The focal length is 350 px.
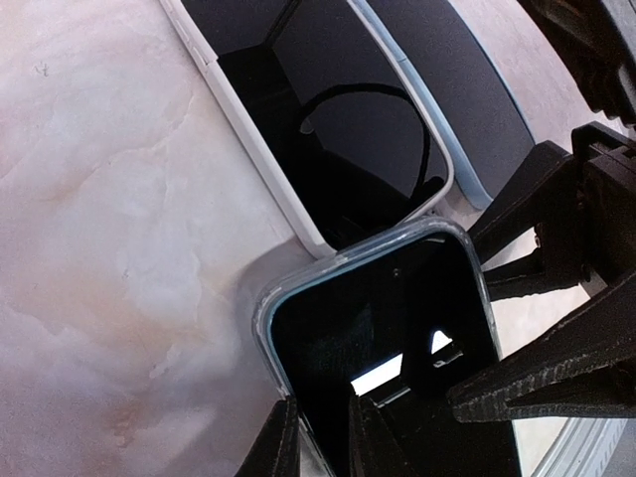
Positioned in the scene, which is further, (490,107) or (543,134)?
(543,134)

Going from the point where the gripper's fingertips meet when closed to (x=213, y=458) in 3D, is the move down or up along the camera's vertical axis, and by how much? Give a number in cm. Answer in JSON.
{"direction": "down", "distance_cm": 2.0}

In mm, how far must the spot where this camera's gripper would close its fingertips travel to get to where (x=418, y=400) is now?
35

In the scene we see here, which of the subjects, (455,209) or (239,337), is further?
(455,209)

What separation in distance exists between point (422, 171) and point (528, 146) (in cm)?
9.1

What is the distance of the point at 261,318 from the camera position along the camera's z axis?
0.095m

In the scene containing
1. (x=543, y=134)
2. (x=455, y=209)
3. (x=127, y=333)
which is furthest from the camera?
(x=543, y=134)

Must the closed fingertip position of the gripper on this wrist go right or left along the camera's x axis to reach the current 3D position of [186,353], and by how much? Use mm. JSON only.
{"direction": "left", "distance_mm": 41}

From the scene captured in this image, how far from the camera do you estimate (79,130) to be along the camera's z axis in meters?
0.092

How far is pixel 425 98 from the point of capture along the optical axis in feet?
0.466

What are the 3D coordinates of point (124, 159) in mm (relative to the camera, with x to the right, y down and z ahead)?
(-61, -25, 98)

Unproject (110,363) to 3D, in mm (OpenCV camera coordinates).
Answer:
(-62, 37, 87)

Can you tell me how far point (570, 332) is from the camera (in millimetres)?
71

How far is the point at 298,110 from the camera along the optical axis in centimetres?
11.3

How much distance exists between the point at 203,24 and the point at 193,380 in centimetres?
11.8

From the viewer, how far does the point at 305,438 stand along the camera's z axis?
10.1 centimetres

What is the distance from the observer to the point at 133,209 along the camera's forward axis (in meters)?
0.097

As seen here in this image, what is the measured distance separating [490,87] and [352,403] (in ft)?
0.566

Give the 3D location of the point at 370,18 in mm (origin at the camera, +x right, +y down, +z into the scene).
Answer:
(23, -100, 137)

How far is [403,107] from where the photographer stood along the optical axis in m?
0.134

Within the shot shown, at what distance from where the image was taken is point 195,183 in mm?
107

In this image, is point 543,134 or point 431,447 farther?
point 543,134

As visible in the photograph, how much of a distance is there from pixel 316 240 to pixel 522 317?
12.9 centimetres

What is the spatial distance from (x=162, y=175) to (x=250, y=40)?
0.057m

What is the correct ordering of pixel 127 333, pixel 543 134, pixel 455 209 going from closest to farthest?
pixel 127 333, pixel 455 209, pixel 543 134

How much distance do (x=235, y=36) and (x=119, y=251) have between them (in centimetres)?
8.2

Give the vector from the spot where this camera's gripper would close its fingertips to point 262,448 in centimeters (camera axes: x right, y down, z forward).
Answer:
(-1.3, -0.5, -2.8)
